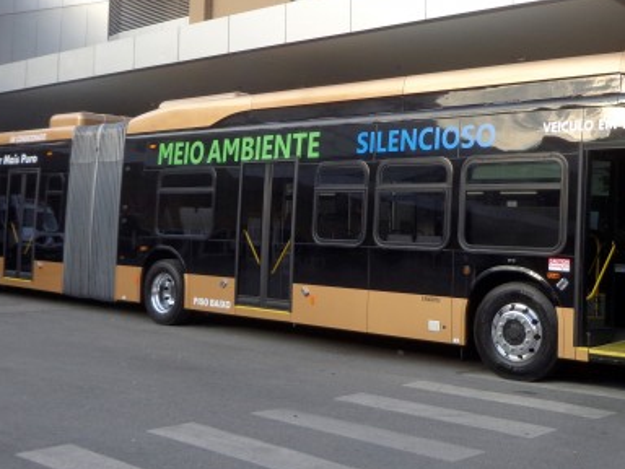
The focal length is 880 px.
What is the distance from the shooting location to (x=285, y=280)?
1231cm

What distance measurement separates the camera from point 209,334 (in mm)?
13496

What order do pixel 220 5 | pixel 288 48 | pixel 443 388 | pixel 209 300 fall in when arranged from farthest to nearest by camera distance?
pixel 220 5
pixel 288 48
pixel 209 300
pixel 443 388

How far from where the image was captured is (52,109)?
27.2 m

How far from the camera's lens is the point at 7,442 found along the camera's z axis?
7.02 metres

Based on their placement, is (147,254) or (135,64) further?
(135,64)

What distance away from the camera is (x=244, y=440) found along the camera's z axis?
7.08 meters

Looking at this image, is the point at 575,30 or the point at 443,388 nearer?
the point at 443,388

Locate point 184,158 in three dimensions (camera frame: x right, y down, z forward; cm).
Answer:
(-203, -121, 1413)

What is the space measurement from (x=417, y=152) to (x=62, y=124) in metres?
8.97

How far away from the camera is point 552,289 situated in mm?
9319

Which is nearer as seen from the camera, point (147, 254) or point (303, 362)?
point (303, 362)

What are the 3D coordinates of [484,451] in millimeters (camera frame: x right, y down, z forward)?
(1327, 1675, 6826)

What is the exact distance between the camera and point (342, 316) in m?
11.4

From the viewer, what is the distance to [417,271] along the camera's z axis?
10604 millimetres

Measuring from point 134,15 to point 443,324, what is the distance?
744 inches

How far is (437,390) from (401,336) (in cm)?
159

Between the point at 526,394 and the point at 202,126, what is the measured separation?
7.08 metres

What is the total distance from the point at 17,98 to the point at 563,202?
19.8 metres

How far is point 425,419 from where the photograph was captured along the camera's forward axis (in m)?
7.93

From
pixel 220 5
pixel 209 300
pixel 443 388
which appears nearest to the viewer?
pixel 443 388

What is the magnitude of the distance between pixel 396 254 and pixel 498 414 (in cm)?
311

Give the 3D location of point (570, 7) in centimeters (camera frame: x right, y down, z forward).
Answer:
(379, -334, 1263)
